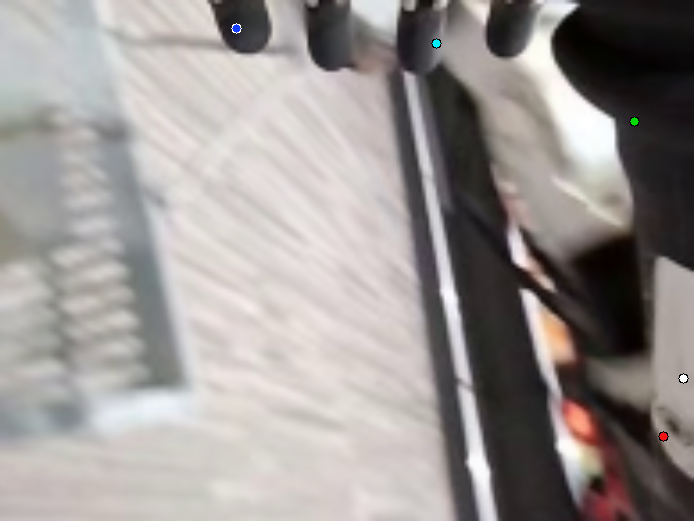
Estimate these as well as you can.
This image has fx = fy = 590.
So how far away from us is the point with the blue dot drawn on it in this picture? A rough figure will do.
approx. 16 centimeters
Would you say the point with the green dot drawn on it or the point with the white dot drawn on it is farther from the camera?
the point with the white dot drawn on it
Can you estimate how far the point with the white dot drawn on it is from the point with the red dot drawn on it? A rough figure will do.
approx. 3 centimeters
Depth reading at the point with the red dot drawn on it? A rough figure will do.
approx. 14 centimeters
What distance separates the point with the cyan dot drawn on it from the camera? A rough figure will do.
approx. 18 centimeters
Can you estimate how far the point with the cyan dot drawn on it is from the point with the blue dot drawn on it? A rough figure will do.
approx. 6 centimeters
